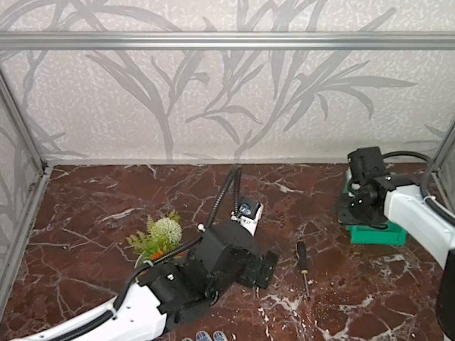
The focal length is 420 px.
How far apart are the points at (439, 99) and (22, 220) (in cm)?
118.5
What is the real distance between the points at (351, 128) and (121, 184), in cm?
67.8
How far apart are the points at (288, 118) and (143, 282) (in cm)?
76.1
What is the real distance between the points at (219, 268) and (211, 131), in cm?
68.3
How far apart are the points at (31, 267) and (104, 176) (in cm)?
32.3
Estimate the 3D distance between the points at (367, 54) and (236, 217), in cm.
63.3
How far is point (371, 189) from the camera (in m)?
0.727
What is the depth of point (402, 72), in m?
1.063
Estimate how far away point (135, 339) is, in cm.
51.8
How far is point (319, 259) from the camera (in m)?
1.035
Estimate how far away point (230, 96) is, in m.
1.112
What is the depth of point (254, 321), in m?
0.925
